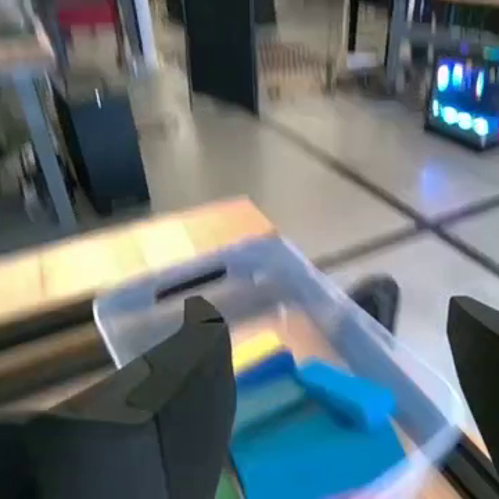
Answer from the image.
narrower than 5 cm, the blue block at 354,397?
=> yes
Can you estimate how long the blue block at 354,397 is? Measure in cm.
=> 6.4 cm
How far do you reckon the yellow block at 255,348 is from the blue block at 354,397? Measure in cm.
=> 8.4 cm
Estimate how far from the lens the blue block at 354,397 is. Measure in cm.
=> 26.1 cm
